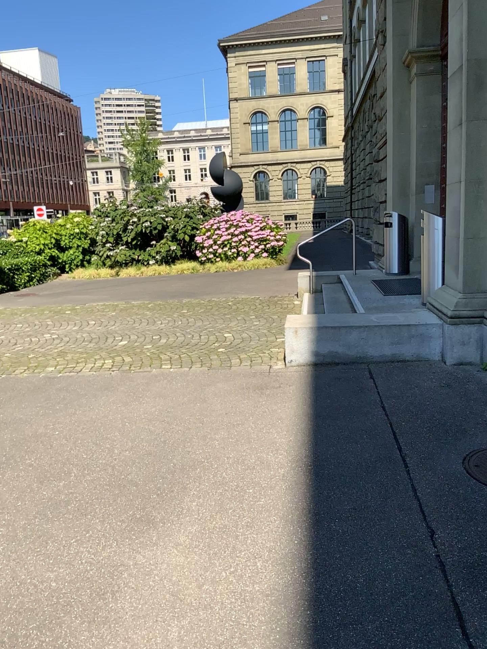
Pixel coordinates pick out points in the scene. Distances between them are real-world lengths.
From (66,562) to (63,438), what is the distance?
59.2 inches

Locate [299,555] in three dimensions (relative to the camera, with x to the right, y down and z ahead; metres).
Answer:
(0.26, 1.08, 2.46)

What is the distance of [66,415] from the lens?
14.2 feet

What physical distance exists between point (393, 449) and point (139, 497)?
158 cm

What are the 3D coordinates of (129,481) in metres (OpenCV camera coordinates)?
(-0.67, 0.98, 3.22)

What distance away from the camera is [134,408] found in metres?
4.44

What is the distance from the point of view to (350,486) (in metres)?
3.00

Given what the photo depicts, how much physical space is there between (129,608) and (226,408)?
2257 millimetres

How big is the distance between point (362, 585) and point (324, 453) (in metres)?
1.23

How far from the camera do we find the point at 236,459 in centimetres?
346

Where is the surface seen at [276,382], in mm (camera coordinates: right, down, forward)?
(311, 598, 4945)

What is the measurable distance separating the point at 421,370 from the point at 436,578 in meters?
2.90

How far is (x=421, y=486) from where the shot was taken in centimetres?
295

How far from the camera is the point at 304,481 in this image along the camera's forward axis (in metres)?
3.12

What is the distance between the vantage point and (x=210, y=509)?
289 centimetres

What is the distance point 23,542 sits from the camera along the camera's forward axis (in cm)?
266

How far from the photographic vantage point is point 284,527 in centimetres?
269
